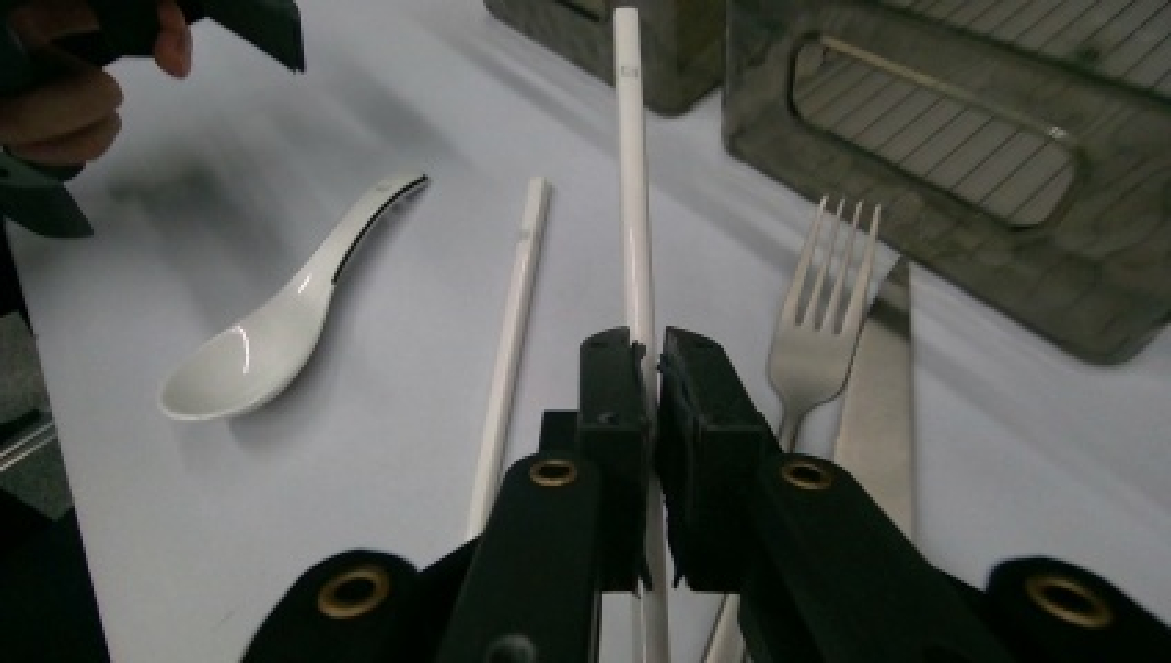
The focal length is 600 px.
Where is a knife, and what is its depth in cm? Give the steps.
Location: (876, 435)
Edge pixels: (846, 397), (912, 397)
Size in pixels = 912 - 846 = 66 px
Real size ≈ 1.8 cm
Distance = focal length × real size / size in pixels = 600 × 1.8 / 66 = 16.4 cm
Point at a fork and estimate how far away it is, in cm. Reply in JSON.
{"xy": [816, 338], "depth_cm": 18.5}
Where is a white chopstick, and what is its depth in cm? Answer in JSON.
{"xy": [531, 233], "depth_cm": 22.7}
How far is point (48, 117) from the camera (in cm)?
21.3
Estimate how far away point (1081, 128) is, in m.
0.131
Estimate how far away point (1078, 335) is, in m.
0.165
